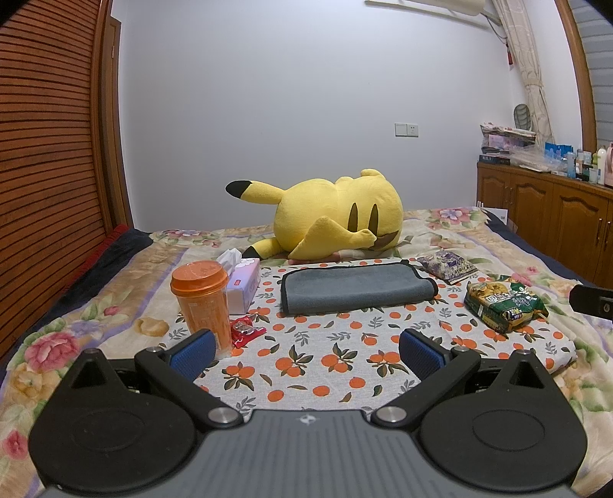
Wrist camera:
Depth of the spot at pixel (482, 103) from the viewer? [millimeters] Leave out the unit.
1638
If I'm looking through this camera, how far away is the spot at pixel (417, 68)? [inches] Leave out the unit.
61.6
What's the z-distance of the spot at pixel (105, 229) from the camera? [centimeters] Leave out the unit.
83.5
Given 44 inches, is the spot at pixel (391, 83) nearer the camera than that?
No.
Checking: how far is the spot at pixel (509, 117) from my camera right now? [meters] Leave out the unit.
1.661
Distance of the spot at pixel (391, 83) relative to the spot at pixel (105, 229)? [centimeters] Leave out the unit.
189.2
